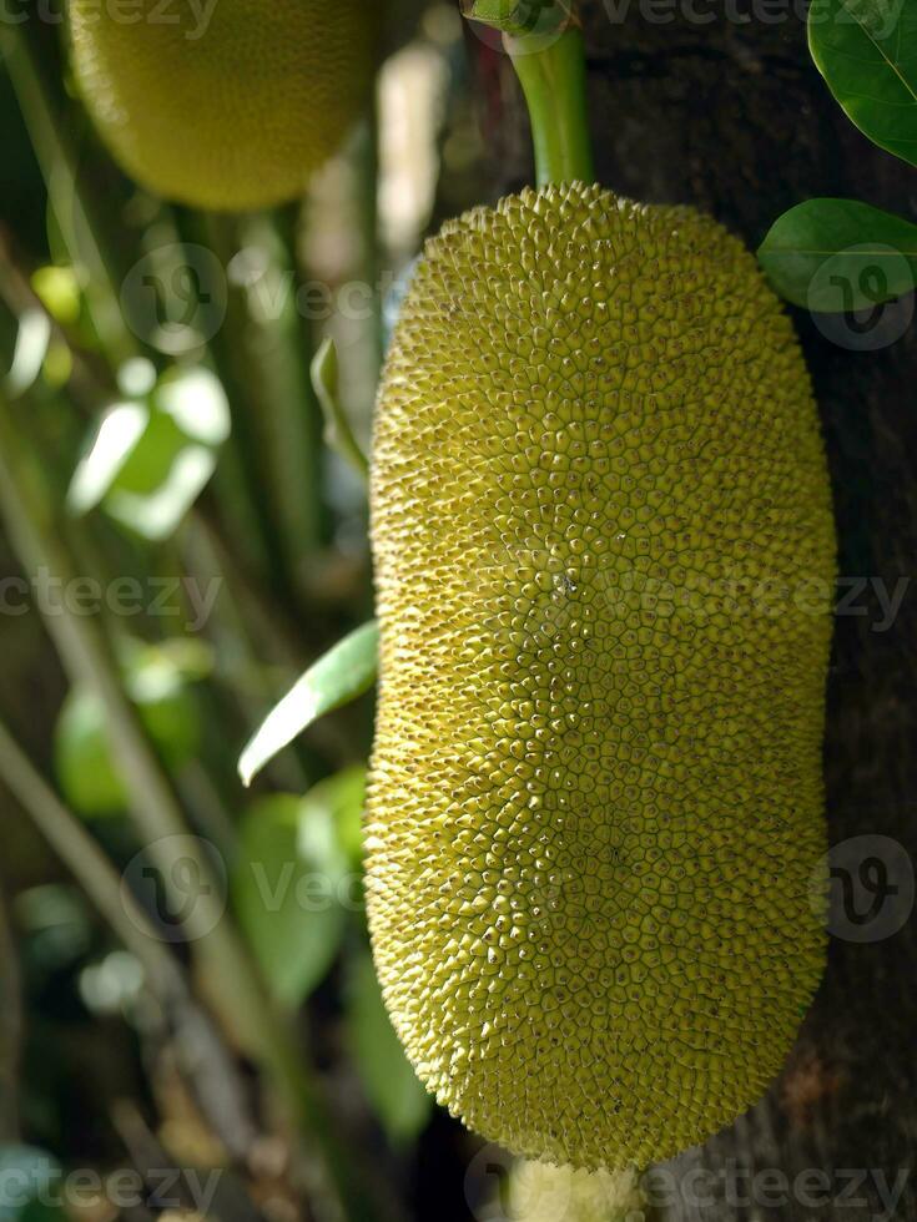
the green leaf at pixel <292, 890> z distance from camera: 101.0 centimeters.
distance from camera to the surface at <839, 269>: 72.7 centimeters.
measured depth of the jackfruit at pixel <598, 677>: 69.9 centimeters.
